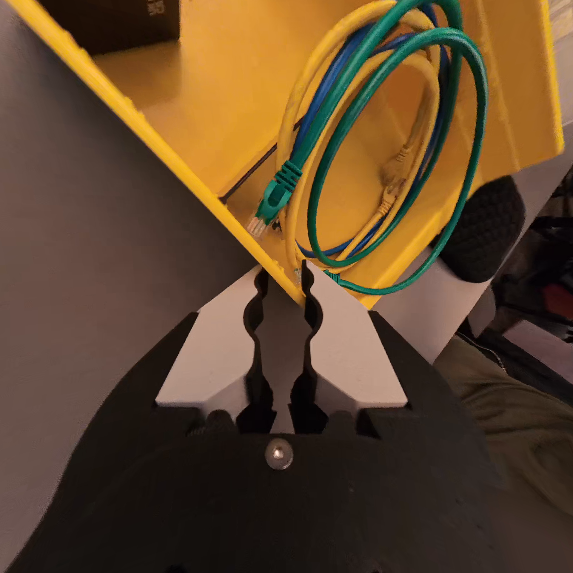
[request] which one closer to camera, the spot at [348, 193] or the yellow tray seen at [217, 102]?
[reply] yellow tray seen at [217, 102]
